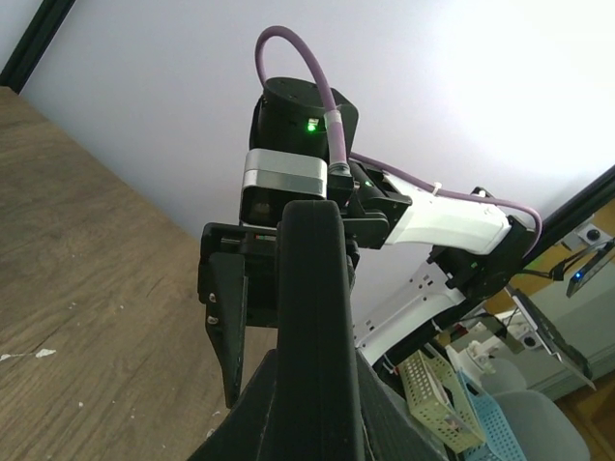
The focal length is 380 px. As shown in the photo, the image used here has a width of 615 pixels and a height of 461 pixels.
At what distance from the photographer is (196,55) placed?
0.746 m

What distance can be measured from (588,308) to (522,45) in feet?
9.192

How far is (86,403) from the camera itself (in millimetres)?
403

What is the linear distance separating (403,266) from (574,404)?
10.999 feet

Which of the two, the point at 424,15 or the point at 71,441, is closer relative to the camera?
the point at 71,441

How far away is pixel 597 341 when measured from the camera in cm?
282.1

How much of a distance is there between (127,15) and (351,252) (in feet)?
2.442

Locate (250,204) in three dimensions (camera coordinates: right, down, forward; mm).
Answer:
(-29, -13, 195)

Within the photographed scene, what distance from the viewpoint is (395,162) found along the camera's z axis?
0.785m

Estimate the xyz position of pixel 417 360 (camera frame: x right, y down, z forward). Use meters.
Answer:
(0.306, 0.361, 1.046)

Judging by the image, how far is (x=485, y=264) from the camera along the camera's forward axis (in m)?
0.483

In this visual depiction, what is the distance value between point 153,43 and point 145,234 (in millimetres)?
378

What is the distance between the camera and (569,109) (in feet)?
2.372

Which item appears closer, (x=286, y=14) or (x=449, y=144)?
(x=286, y=14)

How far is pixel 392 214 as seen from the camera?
1.118 feet

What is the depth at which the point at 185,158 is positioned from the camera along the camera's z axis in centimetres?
81.2

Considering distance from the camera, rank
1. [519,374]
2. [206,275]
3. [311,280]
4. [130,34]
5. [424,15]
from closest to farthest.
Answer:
1. [311,280]
2. [206,275]
3. [424,15]
4. [130,34]
5. [519,374]

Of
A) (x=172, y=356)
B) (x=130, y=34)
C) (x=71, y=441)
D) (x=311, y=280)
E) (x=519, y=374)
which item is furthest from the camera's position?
(x=519, y=374)

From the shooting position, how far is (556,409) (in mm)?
1183

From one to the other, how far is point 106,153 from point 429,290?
0.714 meters

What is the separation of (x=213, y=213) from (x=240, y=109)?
0.761 feet

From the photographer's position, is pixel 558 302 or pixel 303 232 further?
pixel 558 302

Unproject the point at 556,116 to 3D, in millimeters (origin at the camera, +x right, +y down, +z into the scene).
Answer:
(487, -223, 729)
